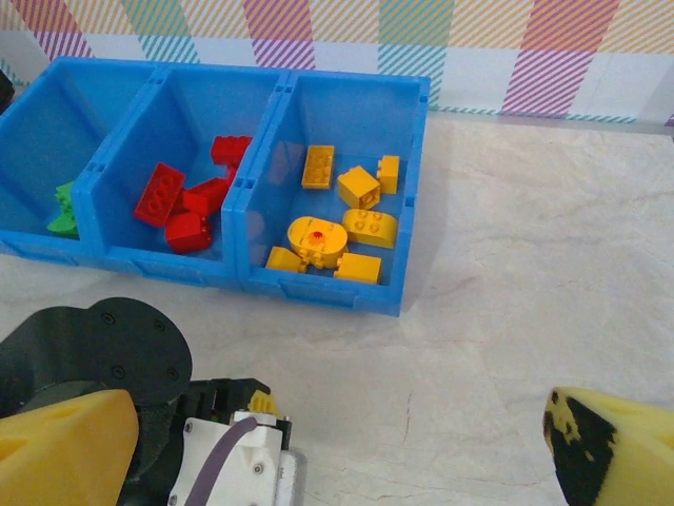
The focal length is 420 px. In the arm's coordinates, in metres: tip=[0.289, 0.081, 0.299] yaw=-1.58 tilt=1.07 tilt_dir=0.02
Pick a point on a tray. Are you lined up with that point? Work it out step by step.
Tray: pixel (348, 290)
Spot straight below the gripper: (353, 503)
Error right in the image ≈ 0.001 m
Error up in the image ≈ 0.161 m
Image right, in the arm's axes = (cos(yaw), sin(yaw)) = (cos(-1.58), sin(-1.58)) = (-0.009, -1.000)
Image up, in the arm's axes = (-sin(yaw), cos(yaw)) = (1.000, -0.009)
Move = error right × image right + error up × image up = 0.001 × (-0.009, -1.000) + 0.161 × (1.000, -0.009) = (0.161, -0.002) m
Target = tip + move = (0.289, 0.081) + (0.161, -0.002) = (0.450, 0.079) m
Distance to move = √(0.161² + (-0.002)²) = 0.161 m
Lined up (within 0.02 m)? 0.161 ≥ 0.02, so no
